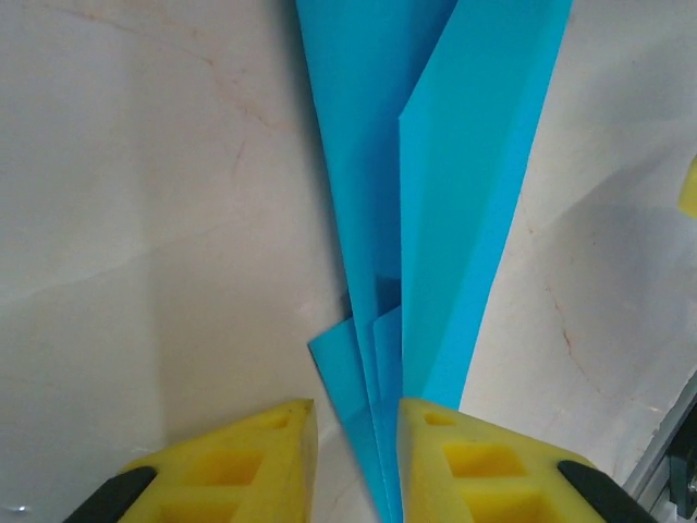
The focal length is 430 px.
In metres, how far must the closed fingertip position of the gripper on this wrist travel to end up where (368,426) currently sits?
0.012

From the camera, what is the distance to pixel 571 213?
14.5 cm

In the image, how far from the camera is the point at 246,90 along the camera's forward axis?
2.93 inches

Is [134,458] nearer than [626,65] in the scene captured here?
Yes

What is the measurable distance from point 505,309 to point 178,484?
0.104m

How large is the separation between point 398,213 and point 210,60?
44 mm

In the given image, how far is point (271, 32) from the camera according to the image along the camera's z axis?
0.247 ft

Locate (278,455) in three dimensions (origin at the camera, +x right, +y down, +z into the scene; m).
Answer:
(-0.011, 0.031, 0.067)

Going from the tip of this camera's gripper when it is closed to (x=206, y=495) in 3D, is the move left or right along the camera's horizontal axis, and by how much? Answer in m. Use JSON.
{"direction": "left", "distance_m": 0.021}

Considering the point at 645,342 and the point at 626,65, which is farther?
the point at 645,342

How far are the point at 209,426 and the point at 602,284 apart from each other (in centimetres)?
15.7

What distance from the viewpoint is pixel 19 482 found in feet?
0.212

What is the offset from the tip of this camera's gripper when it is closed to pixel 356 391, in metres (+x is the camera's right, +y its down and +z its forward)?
(0.000, -0.004, 0.006)

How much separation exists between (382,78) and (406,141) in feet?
0.041

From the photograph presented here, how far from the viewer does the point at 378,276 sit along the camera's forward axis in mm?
90

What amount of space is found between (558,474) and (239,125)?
74 mm

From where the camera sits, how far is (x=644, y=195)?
178 mm

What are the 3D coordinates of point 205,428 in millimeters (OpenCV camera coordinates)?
(-27, 32, 81)

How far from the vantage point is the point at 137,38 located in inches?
2.50

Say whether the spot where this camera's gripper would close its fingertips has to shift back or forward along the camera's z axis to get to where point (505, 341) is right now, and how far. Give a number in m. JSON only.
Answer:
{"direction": "forward", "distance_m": 0.042}

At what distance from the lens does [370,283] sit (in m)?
0.090

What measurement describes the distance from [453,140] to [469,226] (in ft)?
0.063

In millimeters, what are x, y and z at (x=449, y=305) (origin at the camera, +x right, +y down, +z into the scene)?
(23, 10, 97)

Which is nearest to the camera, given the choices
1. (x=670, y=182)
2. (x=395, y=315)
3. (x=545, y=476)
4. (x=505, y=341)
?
(x=545, y=476)

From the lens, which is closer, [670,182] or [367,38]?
[367,38]

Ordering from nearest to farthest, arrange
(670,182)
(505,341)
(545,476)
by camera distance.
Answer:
(545,476)
(505,341)
(670,182)

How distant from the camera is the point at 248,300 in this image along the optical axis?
3.21 inches
